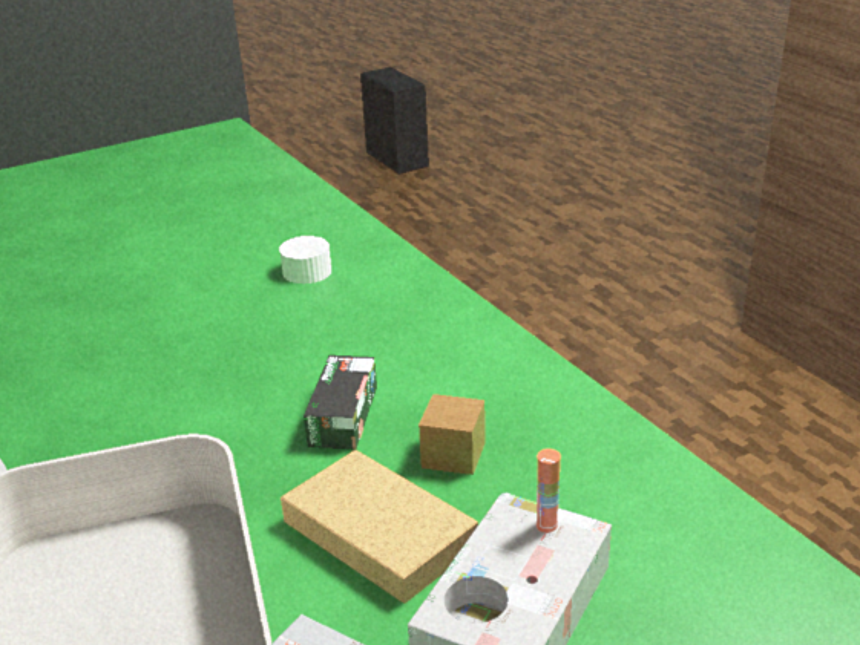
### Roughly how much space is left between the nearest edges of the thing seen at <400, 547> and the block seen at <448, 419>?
0.029m

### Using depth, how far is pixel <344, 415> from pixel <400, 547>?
0.118m

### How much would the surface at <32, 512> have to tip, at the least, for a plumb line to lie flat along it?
0°

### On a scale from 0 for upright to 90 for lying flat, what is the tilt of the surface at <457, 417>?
90°

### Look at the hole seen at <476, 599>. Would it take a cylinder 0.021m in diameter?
yes

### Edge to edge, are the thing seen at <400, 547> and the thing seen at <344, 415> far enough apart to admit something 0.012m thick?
yes

